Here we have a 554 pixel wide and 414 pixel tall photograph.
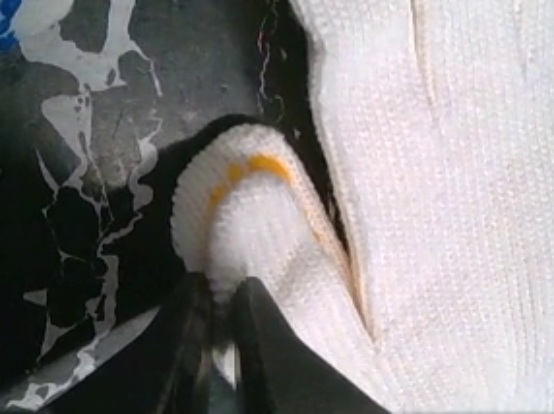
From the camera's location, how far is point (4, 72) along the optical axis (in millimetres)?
121

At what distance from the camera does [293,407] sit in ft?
0.271

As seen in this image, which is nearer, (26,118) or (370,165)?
(26,118)

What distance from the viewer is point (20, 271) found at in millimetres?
133

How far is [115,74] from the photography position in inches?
5.19

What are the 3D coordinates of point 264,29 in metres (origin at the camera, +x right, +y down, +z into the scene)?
(-0.003, -0.034, 0.147)

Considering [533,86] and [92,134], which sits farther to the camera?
[533,86]

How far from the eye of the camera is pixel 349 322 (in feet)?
0.544

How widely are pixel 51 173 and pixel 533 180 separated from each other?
0.112 m

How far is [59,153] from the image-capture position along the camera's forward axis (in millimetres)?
130

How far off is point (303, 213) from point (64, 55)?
0.184 ft

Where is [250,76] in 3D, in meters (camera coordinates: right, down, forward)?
(-0.005, -0.026, 0.149)

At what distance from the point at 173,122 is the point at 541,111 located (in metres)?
0.088

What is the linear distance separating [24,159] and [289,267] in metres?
0.056

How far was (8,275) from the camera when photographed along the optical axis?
0.433ft

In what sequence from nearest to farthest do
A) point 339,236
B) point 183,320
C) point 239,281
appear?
point 183,320, point 239,281, point 339,236

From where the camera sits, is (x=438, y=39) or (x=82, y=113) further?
(x=438, y=39)

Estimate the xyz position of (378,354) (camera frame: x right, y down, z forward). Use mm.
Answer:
(23, 33, 174)

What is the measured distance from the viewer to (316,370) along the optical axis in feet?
0.315

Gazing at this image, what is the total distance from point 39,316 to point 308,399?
7.1 centimetres

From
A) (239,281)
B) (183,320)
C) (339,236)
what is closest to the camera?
(183,320)

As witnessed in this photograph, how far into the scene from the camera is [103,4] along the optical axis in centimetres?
12.7
